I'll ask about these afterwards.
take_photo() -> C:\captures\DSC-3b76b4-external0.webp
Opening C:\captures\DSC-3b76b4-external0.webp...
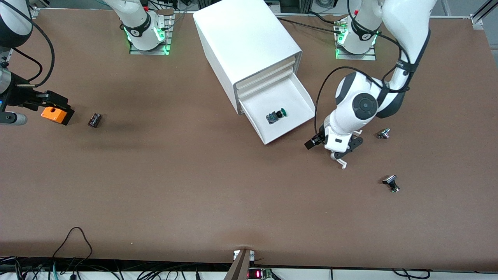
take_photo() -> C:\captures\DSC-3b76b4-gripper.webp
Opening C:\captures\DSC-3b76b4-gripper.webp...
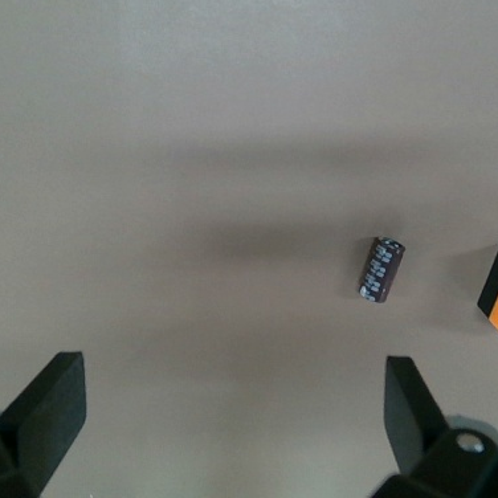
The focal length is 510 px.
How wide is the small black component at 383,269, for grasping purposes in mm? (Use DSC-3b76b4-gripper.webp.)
34 millimetres
